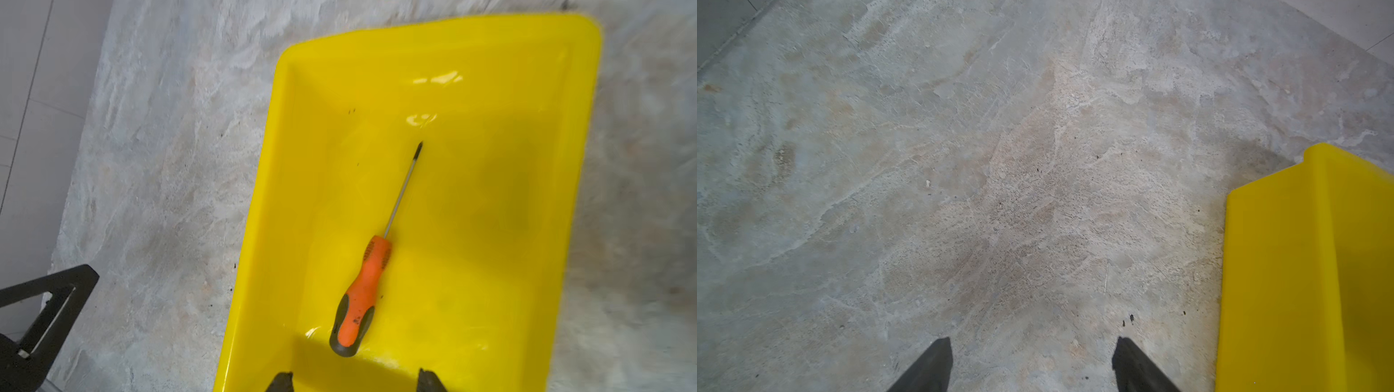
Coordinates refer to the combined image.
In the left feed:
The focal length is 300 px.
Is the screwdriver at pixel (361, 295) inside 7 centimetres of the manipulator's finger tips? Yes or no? No
